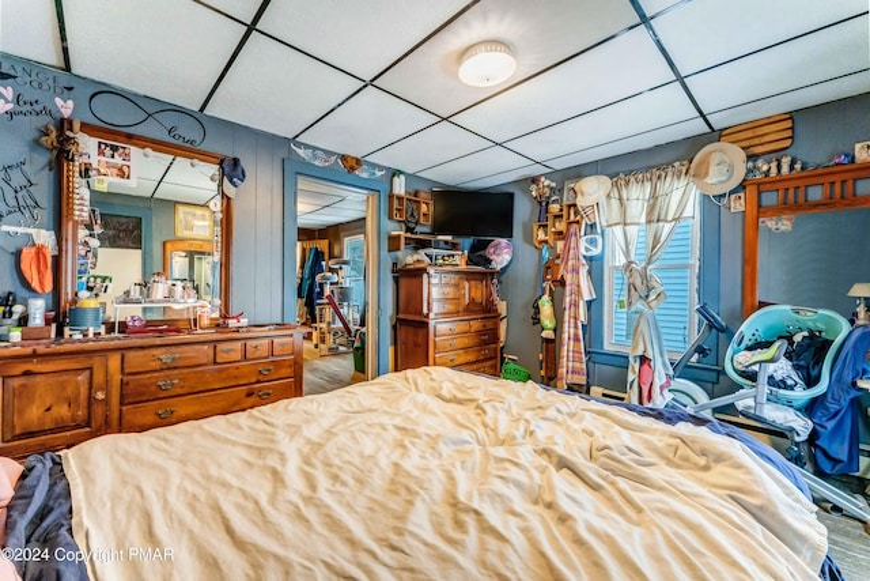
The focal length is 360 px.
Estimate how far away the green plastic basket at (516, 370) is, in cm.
403.5
